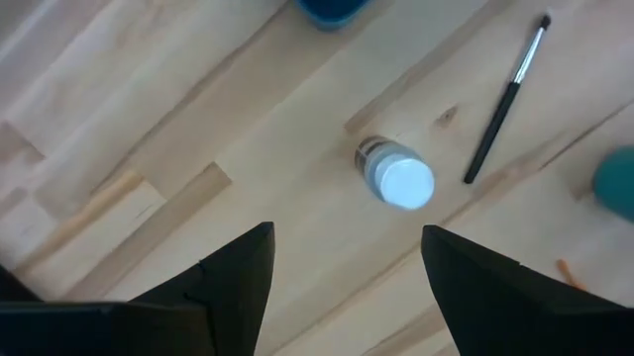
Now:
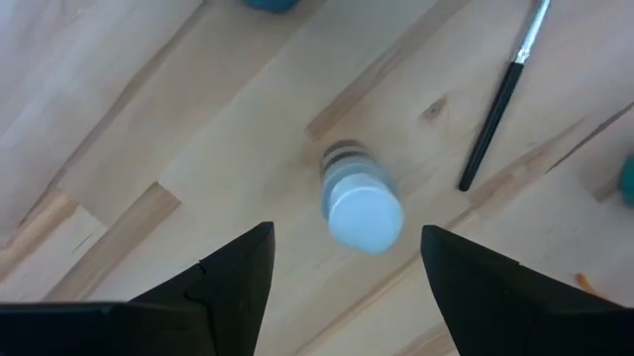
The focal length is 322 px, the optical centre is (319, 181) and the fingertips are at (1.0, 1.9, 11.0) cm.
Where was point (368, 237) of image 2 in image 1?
[406, 200]
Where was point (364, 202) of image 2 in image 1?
[407, 173]
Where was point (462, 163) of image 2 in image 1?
[467, 161]
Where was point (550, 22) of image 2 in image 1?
[543, 50]
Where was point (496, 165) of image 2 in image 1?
[495, 164]
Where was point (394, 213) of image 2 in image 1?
[428, 183]
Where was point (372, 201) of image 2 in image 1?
[413, 172]
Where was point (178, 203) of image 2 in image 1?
[230, 181]
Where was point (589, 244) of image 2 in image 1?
[568, 235]
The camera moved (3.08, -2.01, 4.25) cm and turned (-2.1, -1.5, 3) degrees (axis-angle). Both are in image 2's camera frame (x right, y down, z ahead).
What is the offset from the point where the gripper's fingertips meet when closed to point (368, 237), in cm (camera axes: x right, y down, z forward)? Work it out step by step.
In image 1: (406, 200)
Lens distortion: small
Corrected for the turn = (406, 200) rotated by (2.1, 1.5, -3) degrees = (416, 183)
Disparity in y = 183 − 237 = -54 px
Pixels from centre = 183 − 181 = 2 px
Depth = (focal length × move down − pixels from centre × move ahead) / disparity = (322 × (-2.01) − 2 × 4.25) / (-54) = (-647.22 − 8.5) / (-54) = -655.72 / (-54) = 12.1 cm
Right of the camera = (x − centre x) × depth / focal length = (368 − 319) × 12.1 / 322 = 1.8 cm
Down from the camera = (y − centre y) × depth / focal length = (237 − 181) × 12.1 / 322 = 2.1 cm
From the fingertips = (right, down, depth) − fingertips = (1.8, 2.1, 12.1) − (1.0, 1.9, 11.0) = (0.8, 0.2, 1.1) cm
Between the fingers? maybe
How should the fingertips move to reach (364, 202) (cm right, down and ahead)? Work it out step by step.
In image 1: (407, 173)
Lens distortion: small
Corrected for the turn = (407, 173) rotated by (2.1, 1.5, -3) degrees = (415, 156)
Disparity in x = 415 − 364 = 51 px
Pixels from centre = 415 − 319 = 96 px
Depth = (focal length × move right − pixels from centre × move ahead) / disparity = (322 × 3.08 − 96 × 4.25) / 51 = (991.76 − 408) / 51 = 583.76 / 51 = 11.4 cm
Right of the camera = (x − centre x) × depth / focal length = (364 − 319) × 11.4 / 322 = 1.6 cm
Down from the camera = (y − centre y) × depth / focal length = (202 − 181) × 11.4 / 322 = 0.7 cm
From the fingertips = (right, down, depth) − fingertips = (1.6, 0.7, 11.4) − (1.0, 1.9, 11.0) = (0.6, -1.2, 0.4) cm
Between the fingers? maybe
